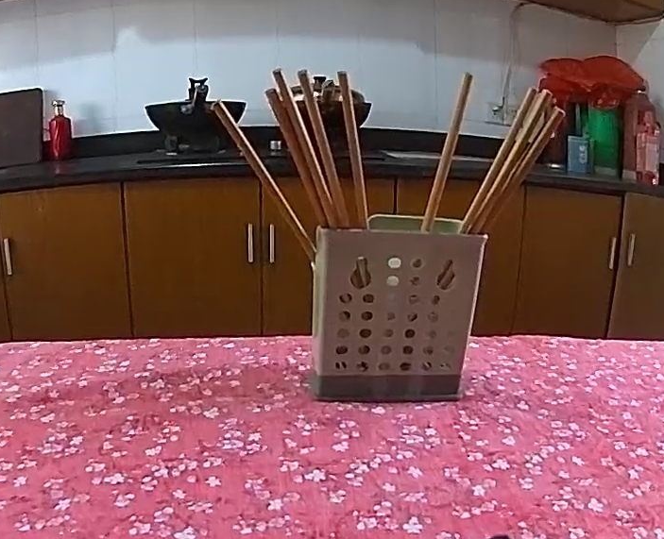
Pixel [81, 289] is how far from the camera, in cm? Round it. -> Around 155 centimeters.
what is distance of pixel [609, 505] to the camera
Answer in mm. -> Around 332 millimeters.
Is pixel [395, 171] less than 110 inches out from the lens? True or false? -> True.
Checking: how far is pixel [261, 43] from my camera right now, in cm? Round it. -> Around 203 centimeters.
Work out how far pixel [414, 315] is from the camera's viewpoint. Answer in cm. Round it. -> Around 46 centimeters.
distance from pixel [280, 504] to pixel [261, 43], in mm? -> Around 1984 millimeters.
